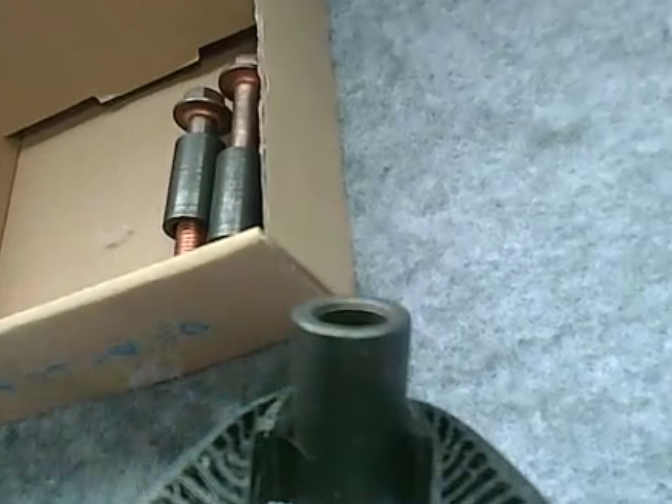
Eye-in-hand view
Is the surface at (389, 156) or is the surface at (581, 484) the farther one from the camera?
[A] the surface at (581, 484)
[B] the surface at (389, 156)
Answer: B
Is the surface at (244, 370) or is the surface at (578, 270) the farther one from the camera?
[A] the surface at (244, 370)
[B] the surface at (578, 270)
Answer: A
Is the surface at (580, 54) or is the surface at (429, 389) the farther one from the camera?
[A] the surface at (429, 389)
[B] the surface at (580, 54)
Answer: B
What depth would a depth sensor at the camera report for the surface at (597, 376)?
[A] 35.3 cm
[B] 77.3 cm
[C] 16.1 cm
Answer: C
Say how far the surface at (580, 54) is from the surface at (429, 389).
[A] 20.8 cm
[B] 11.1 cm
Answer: B
